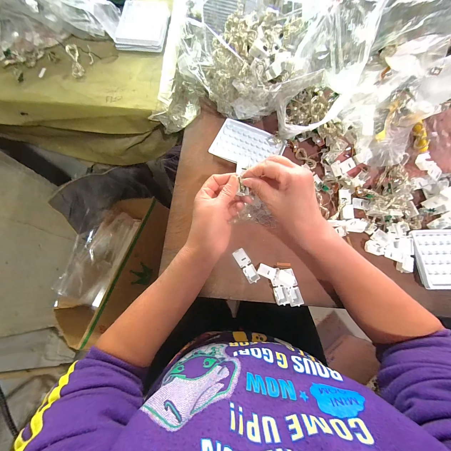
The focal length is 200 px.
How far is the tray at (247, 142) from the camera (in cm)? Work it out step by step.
Edge pixels: (219, 130), (282, 154)
True size: about 13.2 cm
Size in the image = sqrt((282 - 219)^2 + (154 - 130)^2) = 67 px
Depth = focal length * true size / size in the image = 200 * 13.2 / 67 = 39.4 cm
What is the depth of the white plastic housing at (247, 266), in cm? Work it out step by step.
Edge pixels: (236, 250), (256, 282)
True size: about 6.1 cm
Size in the image = sqrt((256 - 236)^2 + (282 - 250)^2) = 38 px
Depth = focal length * true size / size in the image = 200 * 6.1 / 38 = 32.1 cm
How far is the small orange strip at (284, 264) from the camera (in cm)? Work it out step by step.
Edge pixels: (276, 264), (291, 265)
True size: about 2.4 cm
Size in the image = sqrt((291 - 276)^2 + (265 - 264)^2) = 15 px
Depth = focal length * true size / size in the image = 200 * 2.4 / 15 = 32.0 cm
